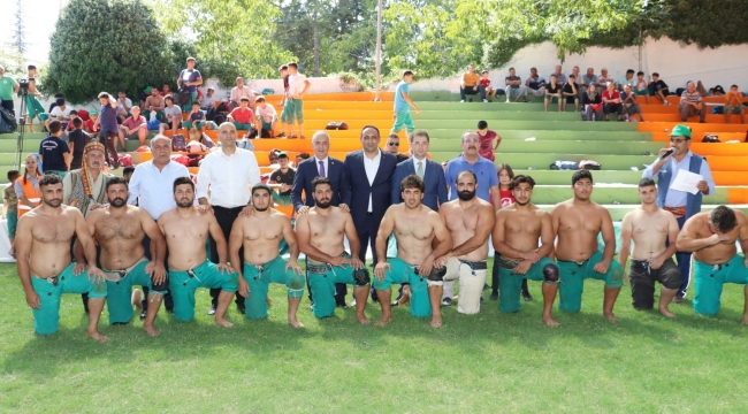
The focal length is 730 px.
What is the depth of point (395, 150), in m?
8.672
